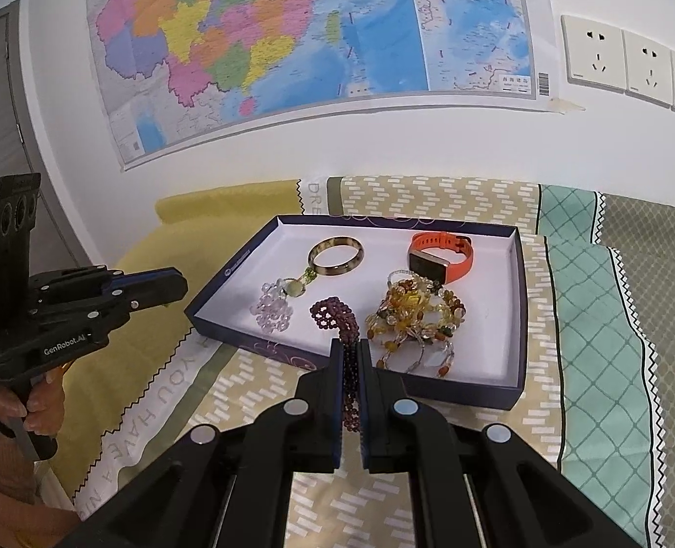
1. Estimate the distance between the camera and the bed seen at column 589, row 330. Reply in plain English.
The camera depth at the bed seen at column 589, row 330 is 0.178 m.
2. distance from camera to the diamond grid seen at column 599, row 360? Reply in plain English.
The diamond grid seen at column 599, row 360 is at a depth of 0.158 m.
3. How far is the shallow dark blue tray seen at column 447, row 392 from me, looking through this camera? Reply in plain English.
The distance from the camera to the shallow dark blue tray seen at column 447, row 392 is 0.173 m.
